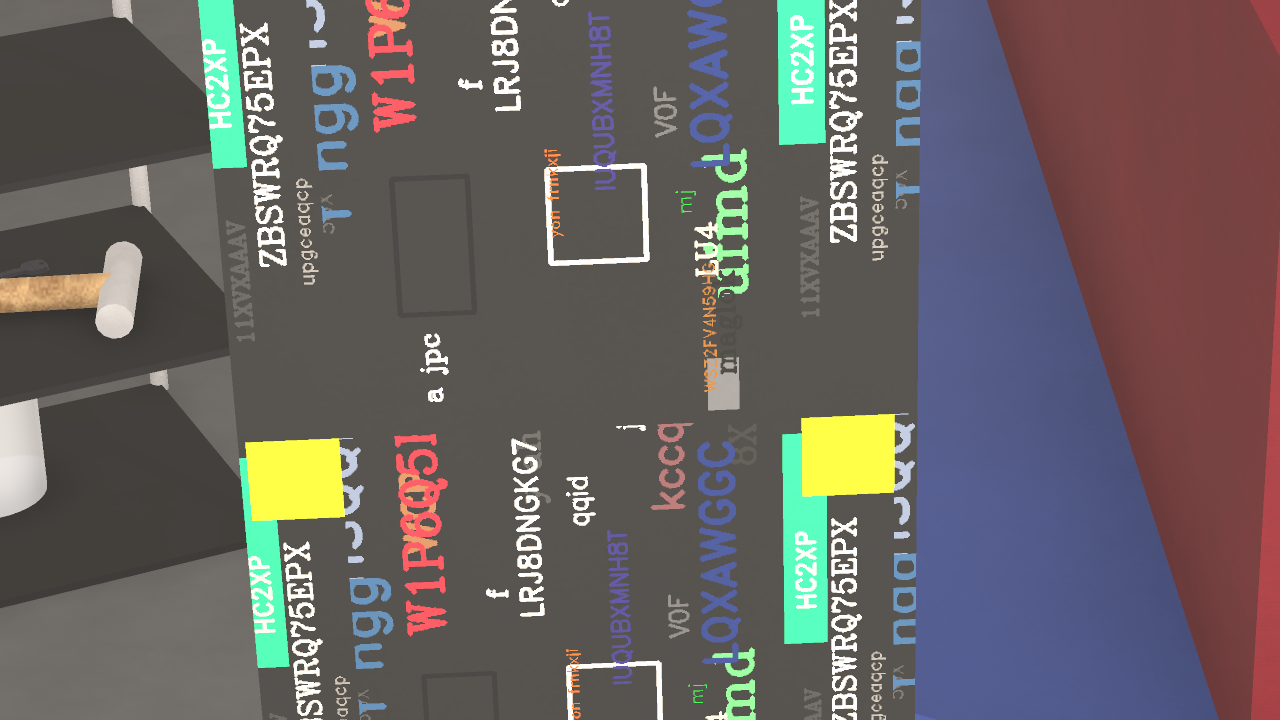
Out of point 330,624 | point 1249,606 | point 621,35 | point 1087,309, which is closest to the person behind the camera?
point 621,35

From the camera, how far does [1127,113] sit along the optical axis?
619 mm

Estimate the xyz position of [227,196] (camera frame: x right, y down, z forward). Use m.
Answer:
(-0.053, -0.021, 0.430)

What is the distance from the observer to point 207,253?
9.499 ft

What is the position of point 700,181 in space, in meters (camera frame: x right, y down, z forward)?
(0.008, -0.023, 0.432)

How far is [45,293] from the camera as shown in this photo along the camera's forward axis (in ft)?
7.864

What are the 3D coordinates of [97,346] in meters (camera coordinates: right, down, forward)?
(-0.380, -0.009, 2.357)

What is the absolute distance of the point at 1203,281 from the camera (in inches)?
21.35

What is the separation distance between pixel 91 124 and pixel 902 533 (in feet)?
6.303

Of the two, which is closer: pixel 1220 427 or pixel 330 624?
pixel 330 624

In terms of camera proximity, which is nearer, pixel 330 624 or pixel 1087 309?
pixel 330 624

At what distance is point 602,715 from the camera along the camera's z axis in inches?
18.34

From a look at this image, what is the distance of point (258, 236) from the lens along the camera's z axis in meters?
0.433

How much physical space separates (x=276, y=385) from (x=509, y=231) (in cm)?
3.8

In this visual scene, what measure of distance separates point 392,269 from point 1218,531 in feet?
0.539

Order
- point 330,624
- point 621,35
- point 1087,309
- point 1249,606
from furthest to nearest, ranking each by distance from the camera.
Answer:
point 1087,309
point 1249,606
point 330,624
point 621,35

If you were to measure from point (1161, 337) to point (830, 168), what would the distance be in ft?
0.559

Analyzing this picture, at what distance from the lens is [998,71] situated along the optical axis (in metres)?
0.806

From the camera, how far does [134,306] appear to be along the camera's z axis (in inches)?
93.69

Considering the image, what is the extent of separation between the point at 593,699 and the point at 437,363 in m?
0.056

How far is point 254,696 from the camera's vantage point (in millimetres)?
2233

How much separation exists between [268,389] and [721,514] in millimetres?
63

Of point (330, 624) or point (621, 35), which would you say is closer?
point (621, 35)
